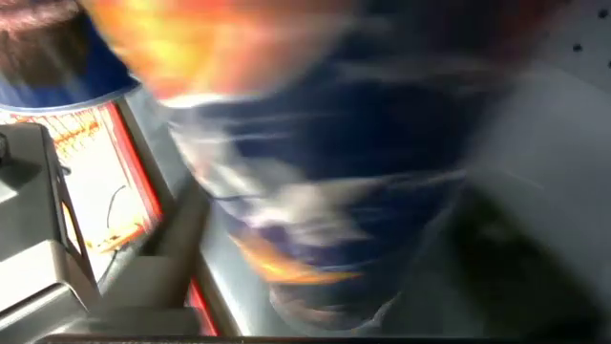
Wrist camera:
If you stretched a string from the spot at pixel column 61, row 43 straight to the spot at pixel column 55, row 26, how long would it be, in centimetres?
0.6 cm
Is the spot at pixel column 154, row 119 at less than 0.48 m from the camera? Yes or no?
Yes
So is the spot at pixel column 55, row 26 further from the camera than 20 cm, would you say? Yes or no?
No
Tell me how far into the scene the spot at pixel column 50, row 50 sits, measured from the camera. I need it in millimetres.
110 mm
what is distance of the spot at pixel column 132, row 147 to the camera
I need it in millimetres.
223 mm
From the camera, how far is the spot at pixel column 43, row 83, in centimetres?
11.5 cm
